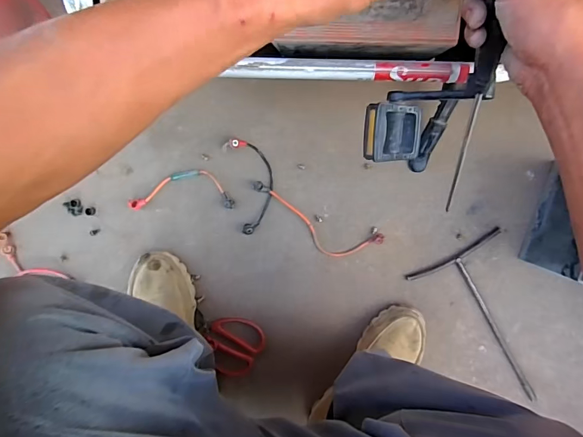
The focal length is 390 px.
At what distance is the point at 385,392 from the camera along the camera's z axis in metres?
0.445

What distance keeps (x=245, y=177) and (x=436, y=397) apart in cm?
43.4

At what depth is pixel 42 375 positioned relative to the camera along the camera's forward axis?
8.95 inches

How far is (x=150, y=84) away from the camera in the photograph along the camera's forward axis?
24.1cm

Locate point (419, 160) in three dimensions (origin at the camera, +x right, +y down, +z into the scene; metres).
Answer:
(0.212, -0.095, 0.621)

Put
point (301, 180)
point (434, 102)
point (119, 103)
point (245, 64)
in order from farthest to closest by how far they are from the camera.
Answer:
point (301, 180) > point (434, 102) > point (245, 64) > point (119, 103)

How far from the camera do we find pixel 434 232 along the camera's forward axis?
2.119ft

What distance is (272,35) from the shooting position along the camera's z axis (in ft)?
0.851

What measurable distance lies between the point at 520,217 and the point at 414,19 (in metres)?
0.437

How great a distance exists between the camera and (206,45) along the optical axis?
0.241 m

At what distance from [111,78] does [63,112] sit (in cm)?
3.1

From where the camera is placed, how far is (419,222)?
2.119 ft

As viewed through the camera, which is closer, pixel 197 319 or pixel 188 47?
pixel 188 47

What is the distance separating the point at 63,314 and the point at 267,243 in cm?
42.6

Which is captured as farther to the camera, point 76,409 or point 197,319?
point 197,319

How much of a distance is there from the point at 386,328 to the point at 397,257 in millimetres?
119

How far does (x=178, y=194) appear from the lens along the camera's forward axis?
672 mm

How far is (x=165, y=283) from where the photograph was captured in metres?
0.636

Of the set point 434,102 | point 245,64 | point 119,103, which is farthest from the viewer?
point 434,102

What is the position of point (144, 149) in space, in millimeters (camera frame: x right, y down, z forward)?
(-243, -115, 668)

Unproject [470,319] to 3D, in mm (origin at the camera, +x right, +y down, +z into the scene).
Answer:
(312, 177, 650)

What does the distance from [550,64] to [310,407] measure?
637mm
